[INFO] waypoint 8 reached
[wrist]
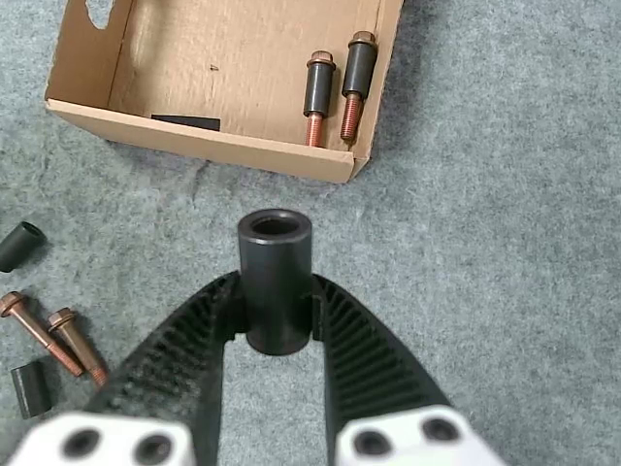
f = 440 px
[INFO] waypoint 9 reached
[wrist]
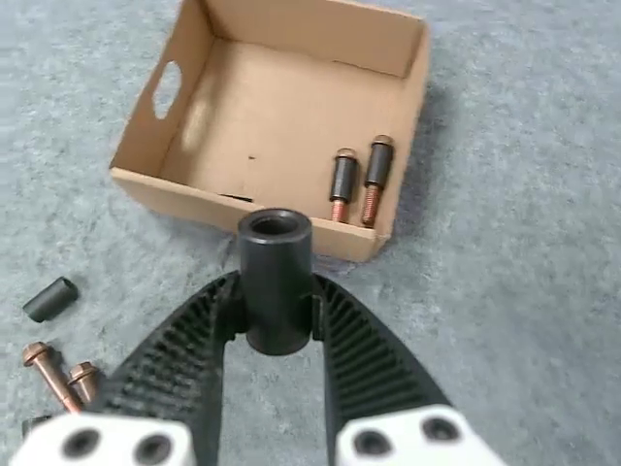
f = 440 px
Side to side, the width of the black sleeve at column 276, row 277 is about 2.1 cm.
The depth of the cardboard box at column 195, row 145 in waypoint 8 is 27.7 cm.
